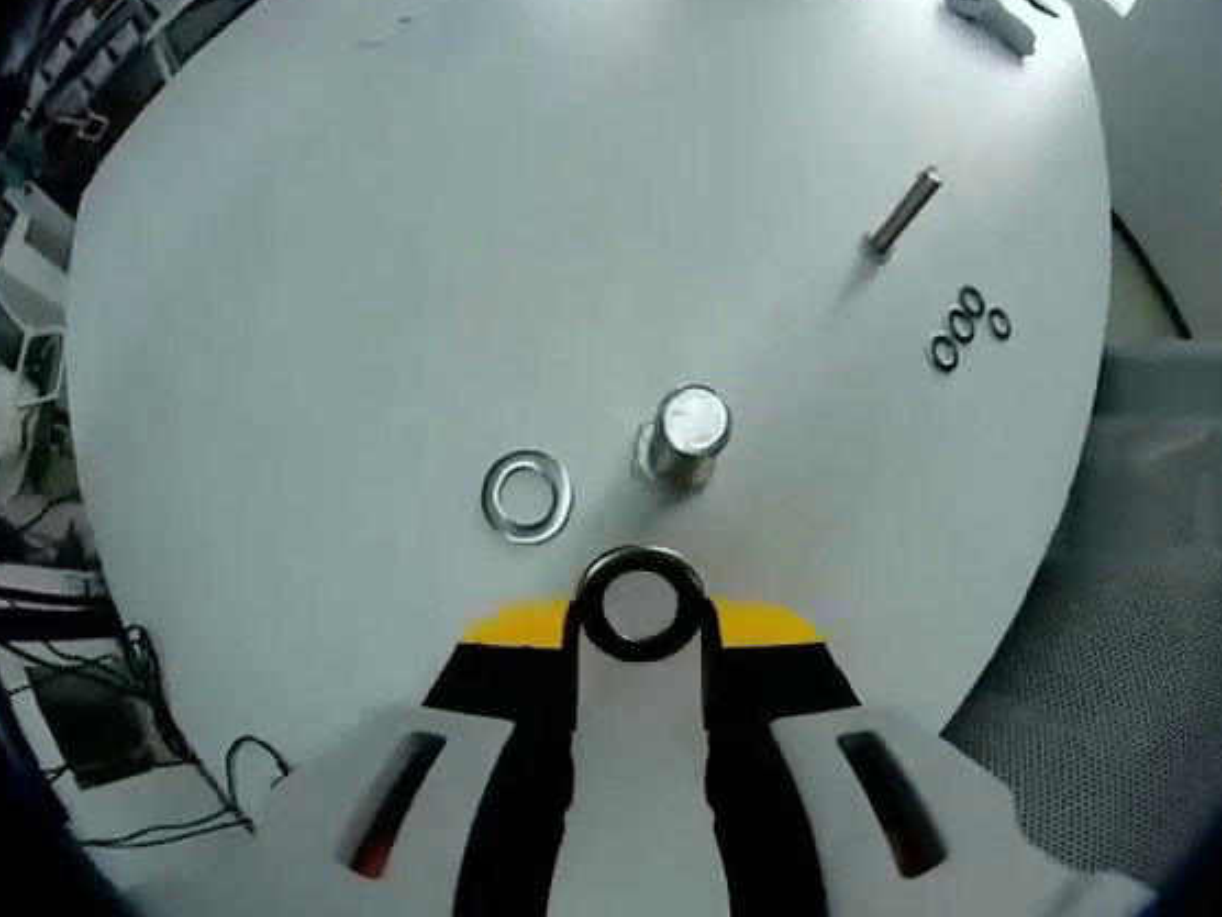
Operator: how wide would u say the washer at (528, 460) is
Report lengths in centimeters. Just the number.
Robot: 3.6
